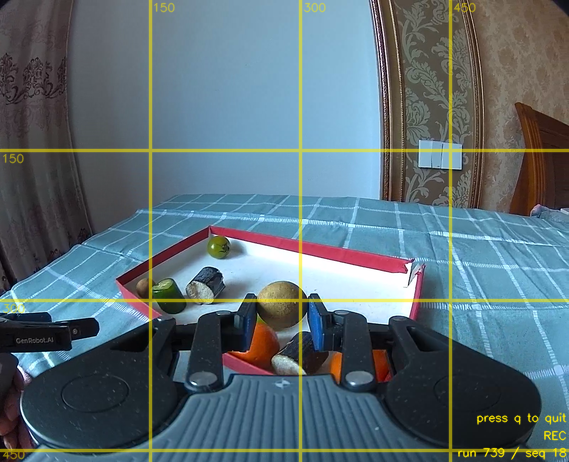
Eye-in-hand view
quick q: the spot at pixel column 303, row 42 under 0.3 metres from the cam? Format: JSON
{"estimate": false}

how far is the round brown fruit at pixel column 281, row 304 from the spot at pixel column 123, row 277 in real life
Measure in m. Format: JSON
{"estimate_m": 0.266}

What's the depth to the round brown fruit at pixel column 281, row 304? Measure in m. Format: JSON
{"estimate_m": 0.127}

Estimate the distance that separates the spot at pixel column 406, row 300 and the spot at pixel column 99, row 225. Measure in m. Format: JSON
{"estimate_m": 1.247}

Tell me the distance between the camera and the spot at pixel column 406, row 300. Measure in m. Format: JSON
{"estimate_m": 0.268}

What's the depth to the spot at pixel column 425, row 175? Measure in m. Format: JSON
{"estimate_m": 0.771}

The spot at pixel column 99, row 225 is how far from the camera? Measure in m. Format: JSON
{"estimate_m": 1.024}

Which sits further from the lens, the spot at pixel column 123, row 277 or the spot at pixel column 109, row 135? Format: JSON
{"estimate": "spot at pixel column 109, row 135"}

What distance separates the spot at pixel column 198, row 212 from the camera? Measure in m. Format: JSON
{"estimate_m": 0.601}

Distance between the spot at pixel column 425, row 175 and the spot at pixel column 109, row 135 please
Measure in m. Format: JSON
{"estimate_m": 1.205}

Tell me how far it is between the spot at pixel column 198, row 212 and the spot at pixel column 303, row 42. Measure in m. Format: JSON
{"estimate_m": 0.637}

